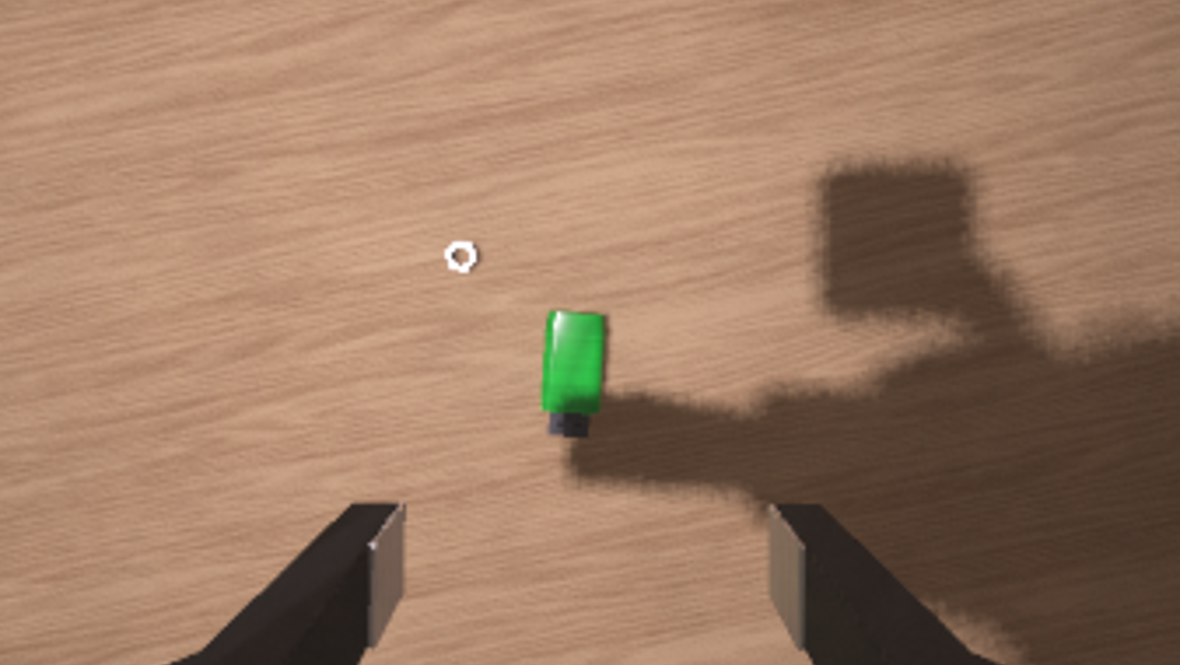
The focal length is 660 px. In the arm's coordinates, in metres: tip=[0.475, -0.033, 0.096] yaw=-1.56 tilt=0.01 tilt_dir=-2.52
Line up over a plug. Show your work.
Plug: pixel (572, 369)
Spot straight below the gripper: (584, 391)
Error right in the image ~ -0.005 m
Error up in the image ~ 0.007 m
Image right, in the arm's axes = (cos(yaw), sin(yaw)) = (cos(-1.56), sin(-1.56)) = (0.011, -1.000)
Image up, in the arm's axes = (-sin(yaw), cos(yaw)) = (1.000, 0.011)
Move = error right * image right + error up * image up = -0.005 * (0.011, -1.000) + 0.007 * (1.000, 0.011) = (0.007, 0.005) m
Target = tip + move = (0.475, -0.033) + (0.007, 0.005) = (0.482, -0.028) m
Distance to move = sqrt(0.007**2 + 0.005**2) = 0.009 m
Lined up before moving (within 0.02 m)? 0.009 < 0.02, so yes
